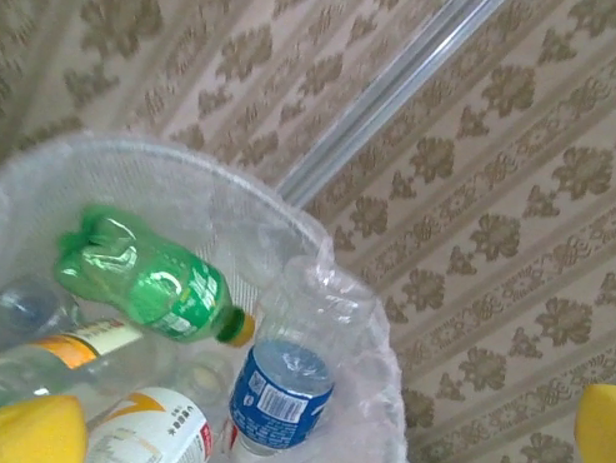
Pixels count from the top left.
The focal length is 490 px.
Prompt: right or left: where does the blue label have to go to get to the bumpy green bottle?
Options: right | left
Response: left

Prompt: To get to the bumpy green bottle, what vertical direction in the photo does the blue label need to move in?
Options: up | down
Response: up

